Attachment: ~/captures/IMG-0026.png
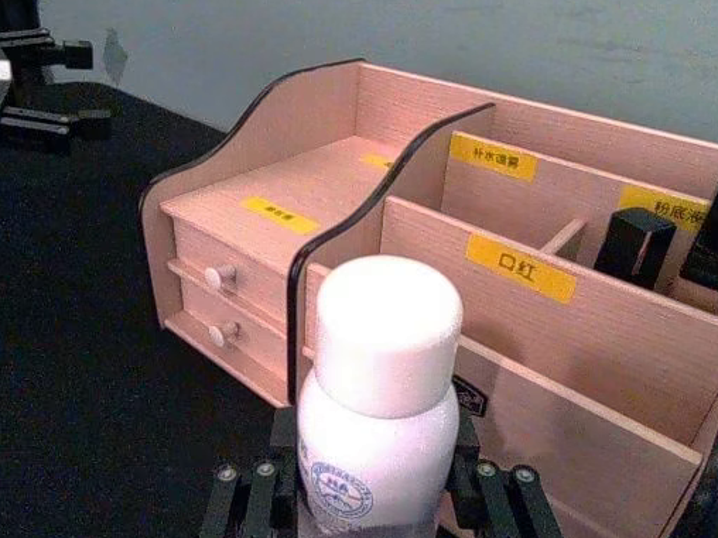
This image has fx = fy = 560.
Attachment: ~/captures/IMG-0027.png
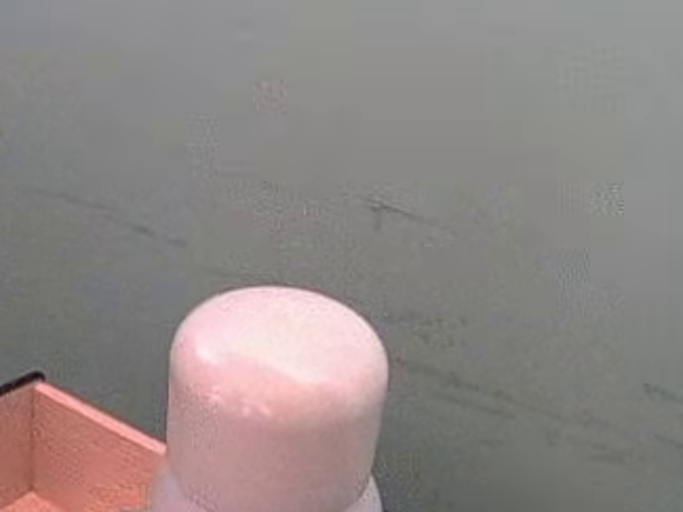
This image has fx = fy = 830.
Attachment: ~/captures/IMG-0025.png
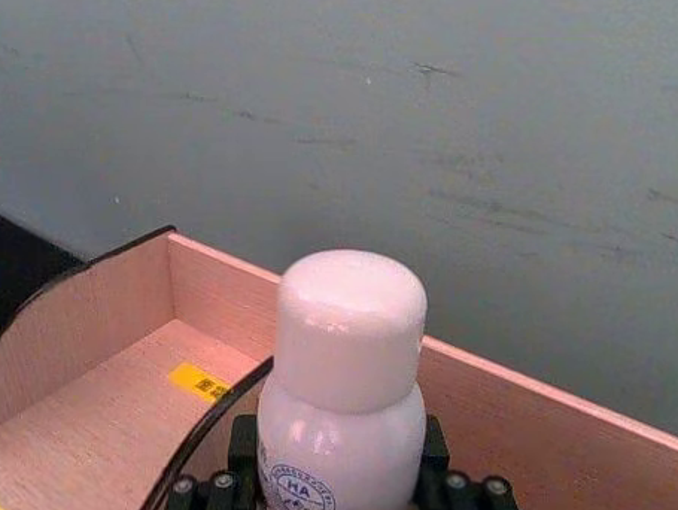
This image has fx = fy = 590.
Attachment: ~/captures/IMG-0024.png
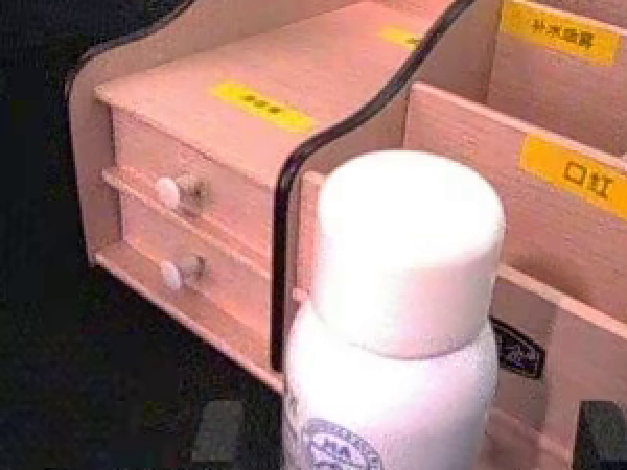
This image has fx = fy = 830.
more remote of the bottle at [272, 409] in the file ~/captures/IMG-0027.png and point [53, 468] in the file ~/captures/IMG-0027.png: point [53, 468] in the file ~/captures/IMG-0027.png
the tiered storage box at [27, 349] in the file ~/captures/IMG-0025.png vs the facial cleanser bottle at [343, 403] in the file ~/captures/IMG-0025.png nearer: the facial cleanser bottle
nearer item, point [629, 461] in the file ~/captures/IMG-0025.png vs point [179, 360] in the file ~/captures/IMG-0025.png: point [629, 461] in the file ~/captures/IMG-0025.png
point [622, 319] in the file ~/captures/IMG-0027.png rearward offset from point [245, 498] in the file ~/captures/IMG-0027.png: 17 centimetres
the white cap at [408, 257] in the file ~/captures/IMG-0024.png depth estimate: 14 centimetres
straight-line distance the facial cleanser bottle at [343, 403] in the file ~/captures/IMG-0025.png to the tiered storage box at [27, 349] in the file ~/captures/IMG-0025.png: 19 centimetres
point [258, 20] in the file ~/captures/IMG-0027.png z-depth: 33 centimetres
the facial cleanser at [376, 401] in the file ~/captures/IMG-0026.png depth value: 12 centimetres
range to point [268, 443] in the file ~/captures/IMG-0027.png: 12 centimetres
